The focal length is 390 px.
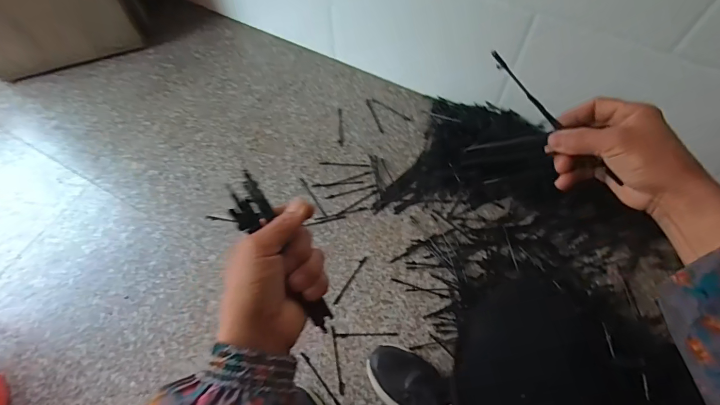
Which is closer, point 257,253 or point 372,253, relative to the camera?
point 257,253

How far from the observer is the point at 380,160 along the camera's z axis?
90.7cm

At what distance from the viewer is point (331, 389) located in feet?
2.251

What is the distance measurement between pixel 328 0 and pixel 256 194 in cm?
78.5

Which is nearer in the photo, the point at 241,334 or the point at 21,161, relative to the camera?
the point at 241,334

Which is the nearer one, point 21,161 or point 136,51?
point 21,161

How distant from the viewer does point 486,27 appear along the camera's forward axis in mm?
840

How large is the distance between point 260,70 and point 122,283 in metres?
0.600

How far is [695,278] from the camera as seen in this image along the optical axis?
0.954 ft

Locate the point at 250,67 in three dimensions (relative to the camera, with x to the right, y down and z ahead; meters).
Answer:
(-0.290, -0.357, 1.023)

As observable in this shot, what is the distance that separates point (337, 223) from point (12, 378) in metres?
0.649

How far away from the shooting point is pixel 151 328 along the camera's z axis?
0.747 metres

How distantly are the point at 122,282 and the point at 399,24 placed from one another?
83.1cm

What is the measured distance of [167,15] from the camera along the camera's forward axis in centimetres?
116.1

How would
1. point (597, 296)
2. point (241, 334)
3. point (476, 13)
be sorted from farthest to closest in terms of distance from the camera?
point (476, 13) → point (597, 296) → point (241, 334)

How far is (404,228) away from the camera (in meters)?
0.825

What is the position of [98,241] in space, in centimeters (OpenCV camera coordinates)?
(-55.6, 8.3, 82.3)

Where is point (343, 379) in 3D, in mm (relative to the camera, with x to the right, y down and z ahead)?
(-30, 317, 694)

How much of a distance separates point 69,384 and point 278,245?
68.2cm

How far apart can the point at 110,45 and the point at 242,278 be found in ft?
3.510

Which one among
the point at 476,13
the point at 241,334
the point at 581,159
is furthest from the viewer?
the point at 476,13

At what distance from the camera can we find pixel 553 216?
0.808 metres

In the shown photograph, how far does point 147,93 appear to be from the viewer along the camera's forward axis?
1.011 m
